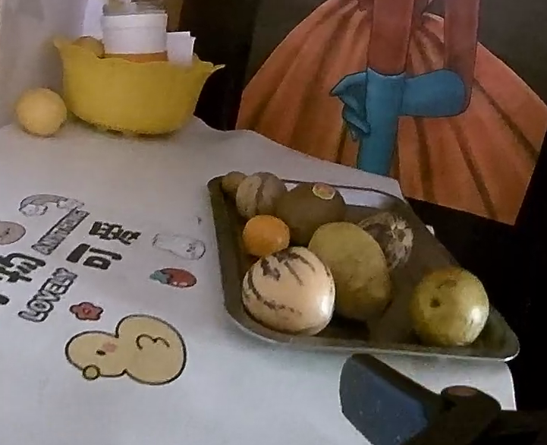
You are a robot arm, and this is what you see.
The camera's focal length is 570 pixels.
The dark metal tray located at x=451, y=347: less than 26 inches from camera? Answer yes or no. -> yes
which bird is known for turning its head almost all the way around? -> the owl
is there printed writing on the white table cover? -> Yes, the white cover has writing printed on it.
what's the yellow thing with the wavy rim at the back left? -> a yellow bowl
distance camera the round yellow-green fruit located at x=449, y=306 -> 13.0 inches or so.
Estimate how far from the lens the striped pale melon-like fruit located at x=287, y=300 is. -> Roughly 12.3 inches.
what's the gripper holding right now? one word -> Nothing
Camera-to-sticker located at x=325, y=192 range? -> The sticker located at x=325, y=192 sits about 18.3 inches away.
